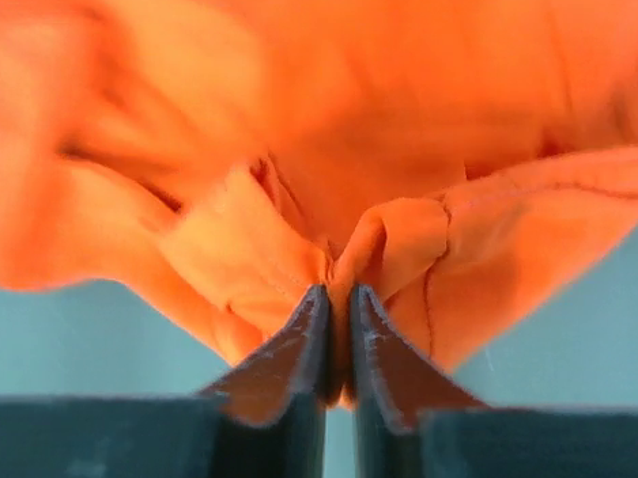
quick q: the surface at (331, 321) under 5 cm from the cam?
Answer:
No.
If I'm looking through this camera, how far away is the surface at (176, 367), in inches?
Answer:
14.0 in from the camera.
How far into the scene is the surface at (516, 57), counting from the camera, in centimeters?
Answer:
Depth: 21.5 cm.
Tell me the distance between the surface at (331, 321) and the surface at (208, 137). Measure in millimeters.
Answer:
About 167 mm.
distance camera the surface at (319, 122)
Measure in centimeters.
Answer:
Approximately 24.0 cm.
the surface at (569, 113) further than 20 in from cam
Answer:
No.
